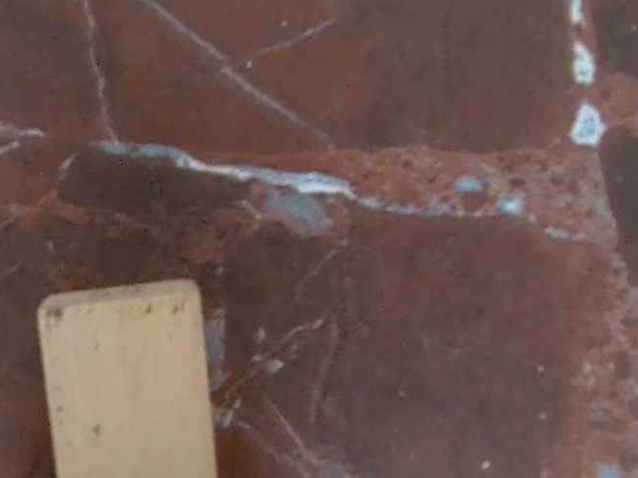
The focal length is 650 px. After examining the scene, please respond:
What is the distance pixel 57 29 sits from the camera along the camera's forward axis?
0.331ft

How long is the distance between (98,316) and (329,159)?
0.05 m

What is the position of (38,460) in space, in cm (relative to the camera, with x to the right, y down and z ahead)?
(-4.8, 3.6, 10.4)

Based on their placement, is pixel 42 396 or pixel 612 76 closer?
pixel 42 396

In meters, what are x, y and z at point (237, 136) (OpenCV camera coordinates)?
(-0.014, -0.016, 0.111)

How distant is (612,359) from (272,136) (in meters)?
0.07

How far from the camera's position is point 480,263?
0.12 m

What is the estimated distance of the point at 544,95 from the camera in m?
0.12

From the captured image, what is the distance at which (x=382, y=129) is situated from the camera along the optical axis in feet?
0.39

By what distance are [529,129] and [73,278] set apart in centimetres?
8.0

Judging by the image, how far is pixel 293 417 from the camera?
0.12m

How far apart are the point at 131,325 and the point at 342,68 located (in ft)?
0.17

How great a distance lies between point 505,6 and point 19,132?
8.2cm

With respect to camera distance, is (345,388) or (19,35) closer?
(19,35)

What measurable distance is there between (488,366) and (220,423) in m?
0.05

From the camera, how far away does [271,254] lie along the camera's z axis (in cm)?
11.4

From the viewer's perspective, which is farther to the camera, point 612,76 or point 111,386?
point 612,76

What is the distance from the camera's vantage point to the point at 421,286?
0.399ft

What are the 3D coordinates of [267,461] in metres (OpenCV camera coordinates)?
(-0.010, 0.037, 0.116)

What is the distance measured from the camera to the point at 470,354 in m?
0.12

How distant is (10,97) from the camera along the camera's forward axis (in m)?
0.10
